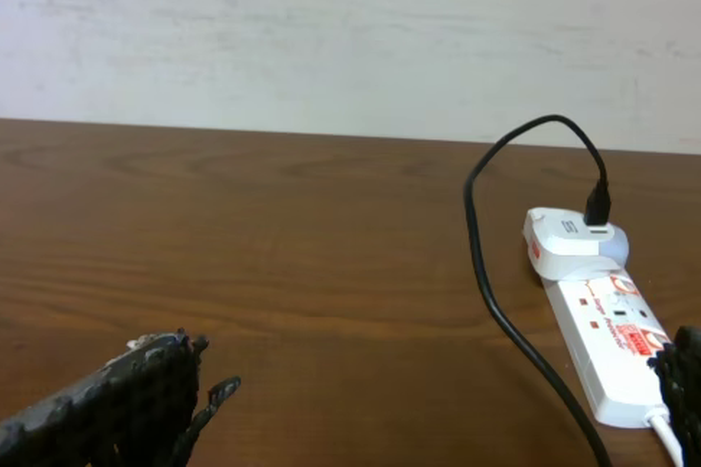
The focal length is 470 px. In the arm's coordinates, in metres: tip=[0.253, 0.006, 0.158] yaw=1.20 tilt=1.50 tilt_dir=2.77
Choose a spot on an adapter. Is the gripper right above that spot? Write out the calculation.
Adapter: pixel (577, 237)
Going straight down, the gripper lands: below the picture
Offset right in the picture ≈ 0.120 m
Offset up in the picture ≈ 0.228 m
Picture right, in the arm's axes = (cos(yaw), sin(yaw)) = (cos(1.20), sin(1.20)) = (0.362, 0.932)
Picture up, in the arm's axes = (-sin(yaw), cos(yaw)) = (-0.932, 0.362)
Move = offset right * picture right + offset up * picture up = 0.120 * (0.362, 0.932) + 0.228 * (-0.932, 0.362) = (-0.169, 0.194) m
Goal = tip + move = (0.253, 0.006) + (-0.169, 0.194) = (0.084, 0.200) m
Length of the move = sqrt((-0.169)^2 + 0.194^2) = 0.257 m
Lined up (within 0.02 m)? 0.257 >= 0.02, so no
